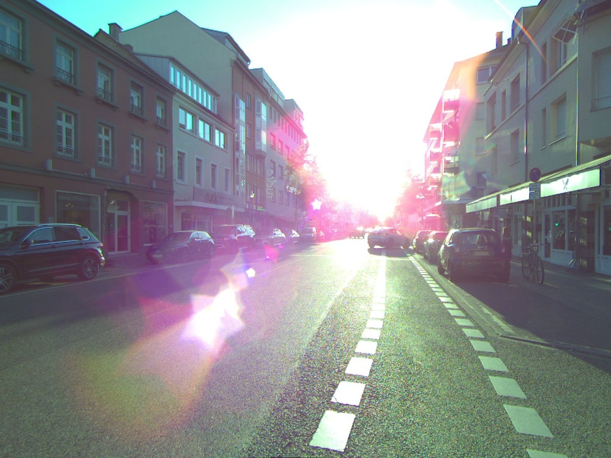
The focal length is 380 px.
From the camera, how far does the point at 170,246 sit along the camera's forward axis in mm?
16616

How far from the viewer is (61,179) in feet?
51.4

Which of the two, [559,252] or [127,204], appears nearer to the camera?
[559,252]

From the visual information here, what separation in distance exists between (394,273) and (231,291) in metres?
6.01

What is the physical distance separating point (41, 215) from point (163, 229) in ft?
28.2

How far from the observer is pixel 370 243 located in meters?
30.0

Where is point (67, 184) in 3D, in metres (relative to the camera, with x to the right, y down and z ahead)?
(-10.32, -1.87, 15.98)

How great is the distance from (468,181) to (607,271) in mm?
24545

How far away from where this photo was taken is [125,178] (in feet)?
63.8

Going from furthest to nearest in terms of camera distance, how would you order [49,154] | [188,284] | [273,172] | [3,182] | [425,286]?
[273,172], [49,154], [3,182], [425,286], [188,284]

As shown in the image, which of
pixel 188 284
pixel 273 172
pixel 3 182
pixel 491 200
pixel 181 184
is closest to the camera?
pixel 188 284

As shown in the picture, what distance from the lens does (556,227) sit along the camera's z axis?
15898 mm

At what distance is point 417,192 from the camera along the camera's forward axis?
37.6m

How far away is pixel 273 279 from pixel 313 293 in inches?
82.5

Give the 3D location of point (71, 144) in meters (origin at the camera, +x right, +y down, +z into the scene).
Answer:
(-10.34, -3.62, 16.36)

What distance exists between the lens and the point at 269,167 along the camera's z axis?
137 ft

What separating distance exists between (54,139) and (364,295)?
17.8m

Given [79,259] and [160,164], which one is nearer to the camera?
[79,259]

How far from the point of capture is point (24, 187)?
47.3ft

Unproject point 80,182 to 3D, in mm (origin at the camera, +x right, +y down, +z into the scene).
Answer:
(-10153, -2016, 16628)

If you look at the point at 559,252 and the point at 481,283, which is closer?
the point at 481,283

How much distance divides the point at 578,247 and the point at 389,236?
53.3ft

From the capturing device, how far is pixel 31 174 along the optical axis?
1432cm
